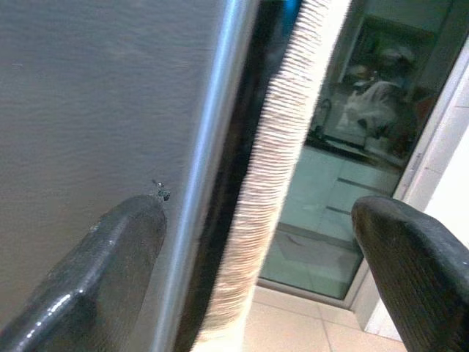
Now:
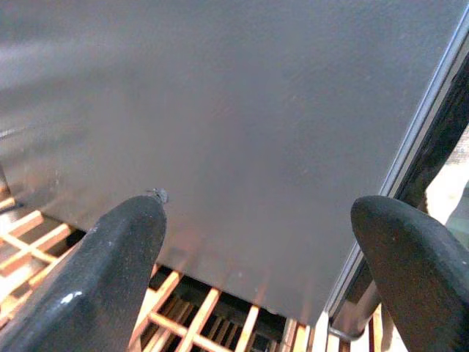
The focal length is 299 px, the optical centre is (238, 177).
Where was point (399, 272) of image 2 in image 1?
on the gripper
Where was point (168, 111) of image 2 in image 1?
out of view
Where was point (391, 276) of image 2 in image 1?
on the gripper
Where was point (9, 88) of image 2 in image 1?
out of view
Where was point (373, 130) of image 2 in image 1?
hidden
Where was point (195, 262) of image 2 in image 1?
out of view
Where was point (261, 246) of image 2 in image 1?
out of view
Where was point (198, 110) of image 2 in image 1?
out of view
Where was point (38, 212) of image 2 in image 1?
out of view
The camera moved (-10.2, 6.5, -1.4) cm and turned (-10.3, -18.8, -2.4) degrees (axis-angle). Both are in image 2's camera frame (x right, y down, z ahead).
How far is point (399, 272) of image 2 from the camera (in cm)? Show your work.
Match in image 1: it moves with the camera, so can't triangulate
Depth by eye ≈ 7.5 cm
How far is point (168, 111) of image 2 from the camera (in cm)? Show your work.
Match in image 1: out of view, so can't triangulate
Depth by eye ≈ 22.4 cm
